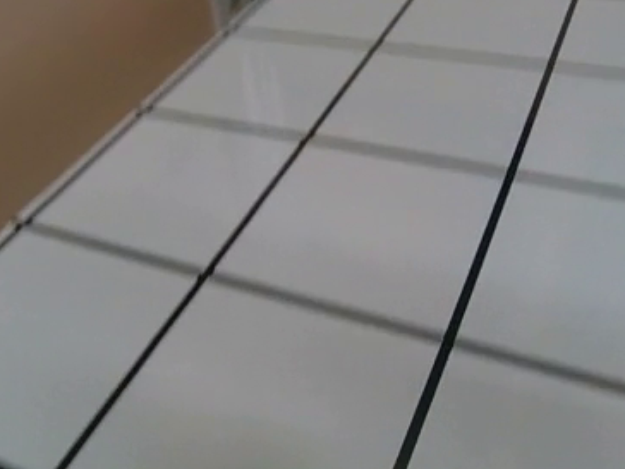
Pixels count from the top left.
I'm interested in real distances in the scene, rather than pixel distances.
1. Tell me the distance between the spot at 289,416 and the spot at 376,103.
19.3 centimeters.
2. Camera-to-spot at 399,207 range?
29.7 centimeters.
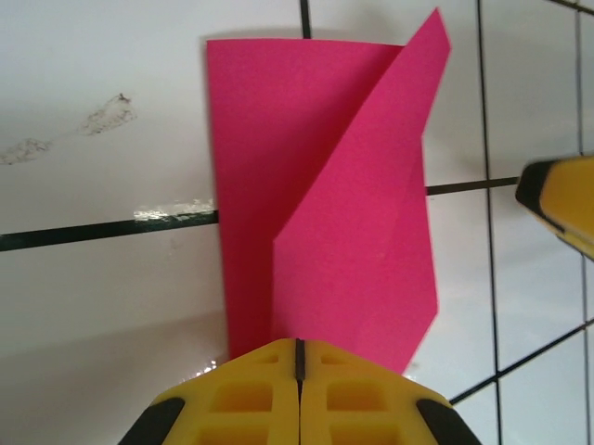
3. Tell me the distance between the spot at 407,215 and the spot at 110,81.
10.9 centimeters.
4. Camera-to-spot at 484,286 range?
18.2 centimeters.
